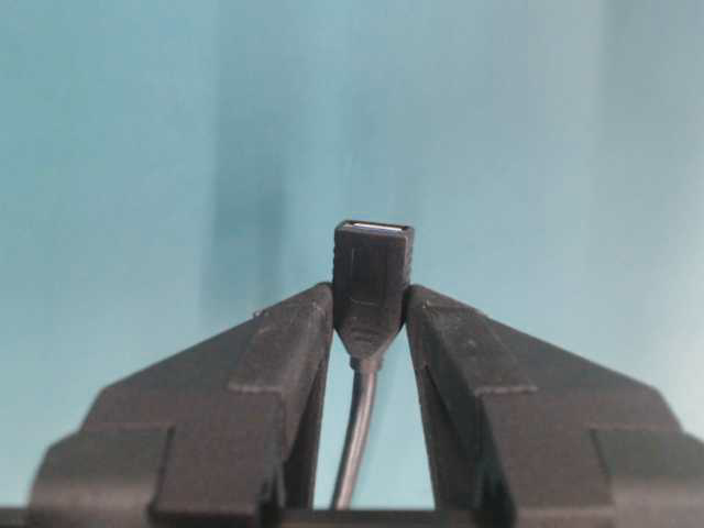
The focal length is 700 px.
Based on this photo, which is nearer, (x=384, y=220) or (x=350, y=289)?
(x=350, y=289)

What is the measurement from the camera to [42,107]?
19.6cm

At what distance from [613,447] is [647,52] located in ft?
0.528

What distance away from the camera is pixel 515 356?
9.7 centimetres

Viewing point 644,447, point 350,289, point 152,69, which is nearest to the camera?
point 644,447

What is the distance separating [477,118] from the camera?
0.201 metres

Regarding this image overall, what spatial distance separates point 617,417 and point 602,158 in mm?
142

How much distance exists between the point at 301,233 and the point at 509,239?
0.200ft

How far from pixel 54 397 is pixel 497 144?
0.491 feet

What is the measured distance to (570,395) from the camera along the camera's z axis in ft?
0.274

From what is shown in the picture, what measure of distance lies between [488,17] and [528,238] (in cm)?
6.4

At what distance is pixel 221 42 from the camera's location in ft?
0.640

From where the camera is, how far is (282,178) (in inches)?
7.91

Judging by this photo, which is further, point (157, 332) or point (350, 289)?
point (157, 332)

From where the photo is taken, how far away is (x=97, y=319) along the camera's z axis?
204 millimetres

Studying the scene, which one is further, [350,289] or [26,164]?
[26,164]

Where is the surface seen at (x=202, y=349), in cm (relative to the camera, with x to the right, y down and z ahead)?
(-1.9, 1.3, 9.8)

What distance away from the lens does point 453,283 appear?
0.207 meters

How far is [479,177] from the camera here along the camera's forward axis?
7.99 inches

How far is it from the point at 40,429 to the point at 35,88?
0.326 feet

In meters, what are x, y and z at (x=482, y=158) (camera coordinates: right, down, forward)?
(0.041, -0.029, 0.202)

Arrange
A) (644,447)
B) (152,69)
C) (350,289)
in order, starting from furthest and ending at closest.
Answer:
(152,69) → (350,289) → (644,447)

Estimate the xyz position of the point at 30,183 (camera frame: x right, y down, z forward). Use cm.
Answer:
(-8.8, -2.2, 19.8)
